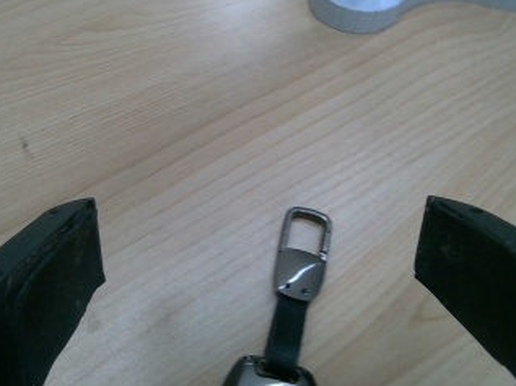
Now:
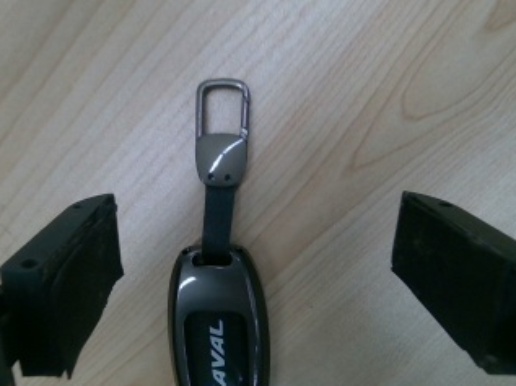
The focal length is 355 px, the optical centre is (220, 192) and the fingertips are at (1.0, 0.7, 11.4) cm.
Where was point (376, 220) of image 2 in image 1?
[446, 383]
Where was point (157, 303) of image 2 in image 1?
out of view
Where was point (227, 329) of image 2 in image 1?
out of view
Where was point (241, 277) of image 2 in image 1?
out of view
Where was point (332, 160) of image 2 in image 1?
[400, 306]
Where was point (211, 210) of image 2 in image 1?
[281, 320]
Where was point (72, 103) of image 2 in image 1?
[170, 195]
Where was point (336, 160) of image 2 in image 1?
[403, 306]
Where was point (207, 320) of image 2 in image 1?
out of view
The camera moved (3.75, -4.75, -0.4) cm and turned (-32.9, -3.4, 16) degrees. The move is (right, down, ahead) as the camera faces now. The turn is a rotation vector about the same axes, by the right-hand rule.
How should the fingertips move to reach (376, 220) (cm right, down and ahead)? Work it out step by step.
Match in image 1: (446, 383)
Lens distortion: small
Without the rotation = (446, 383) rotated by (32.9, 3.4, -16) degrees = (472, 101)
Parallax in y = 101 - 220 = -119 px
Pixels from centre = 101 - 192 = -91 px
Depth = (focal length * move down - pixels from centre * move ahead) / parallax = (355 * (-4.75) - (-91) * (-0.4)) / (-119) = (-1686.25 - 36.4) / (-119) = -1722.65 / (-119) = 14.5 cm
Right of the camera = (x - centre x) * depth / focal length = (376 - 220) * 14.5 / 355 = 6.4 cm
Down from the camera = (y - centre y) * depth / focal length = (220 - 192) * 14.5 / 355 = 1.1 cm
From the fingertips = (right, down, depth) - fingertips = (6.4, 1.1, 14.5) - (1.0, 0.7, 11.4) = (5.4, 0.4, 3.1) cm
Between the fingers? no
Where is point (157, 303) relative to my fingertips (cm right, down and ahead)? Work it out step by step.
Match in image 1: out of view, so can't triangulate
Depth ~ 16.1 cm
Right of the camera = (x - centre x) * depth / focal length = (157 - 220) * 16.1 / 355 = -2.9 cm
Down from the camera = (y - centre y) * depth / focal length = (303 - 192) * 16.1 / 355 = 5.0 cm
From the fingertips = (right, down, depth) - fingertips = (-2.9, 5.0, 16.1) - (1.0, 0.7, 11.4) = (-3.9, 4.3, 4.7) cm
Between the fingers? no
